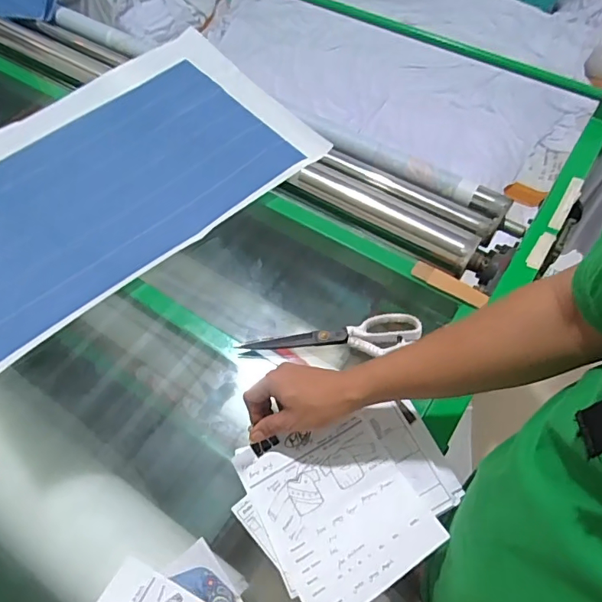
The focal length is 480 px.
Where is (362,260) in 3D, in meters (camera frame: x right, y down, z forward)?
(0.095, -0.062, 0.732)

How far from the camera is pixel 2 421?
0.89 m

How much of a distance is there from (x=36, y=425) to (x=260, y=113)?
73.9cm

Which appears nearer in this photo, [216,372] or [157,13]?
[216,372]

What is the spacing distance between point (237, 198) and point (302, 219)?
0.379 feet

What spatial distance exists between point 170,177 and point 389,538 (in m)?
0.64

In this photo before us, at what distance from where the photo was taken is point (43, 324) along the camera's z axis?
688 millimetres

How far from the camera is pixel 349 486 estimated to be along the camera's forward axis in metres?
0.54

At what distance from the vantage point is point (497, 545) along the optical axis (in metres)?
0.34

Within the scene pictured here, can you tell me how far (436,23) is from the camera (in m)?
2.21

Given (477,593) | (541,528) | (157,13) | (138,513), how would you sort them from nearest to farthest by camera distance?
(541,528)
(477,593)
(138,513)
(157,13)

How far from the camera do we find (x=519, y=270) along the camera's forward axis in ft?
2.25

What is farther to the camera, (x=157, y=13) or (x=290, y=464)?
(x=157, y=13)

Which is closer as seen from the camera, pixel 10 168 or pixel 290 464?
pixel 290 464

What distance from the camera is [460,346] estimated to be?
1.478ft

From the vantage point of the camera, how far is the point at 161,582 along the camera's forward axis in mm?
504

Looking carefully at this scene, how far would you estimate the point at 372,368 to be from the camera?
494mm

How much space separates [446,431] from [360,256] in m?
0.29

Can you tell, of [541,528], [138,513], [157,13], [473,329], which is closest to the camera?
[541,528]

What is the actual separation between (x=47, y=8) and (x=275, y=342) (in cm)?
103.1

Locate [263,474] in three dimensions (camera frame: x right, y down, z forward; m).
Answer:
(-0.044, 0.203, 0.553)

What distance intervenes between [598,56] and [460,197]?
1.69 m

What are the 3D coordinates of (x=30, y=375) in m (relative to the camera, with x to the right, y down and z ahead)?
(-0.600, 0.165, 1.060)
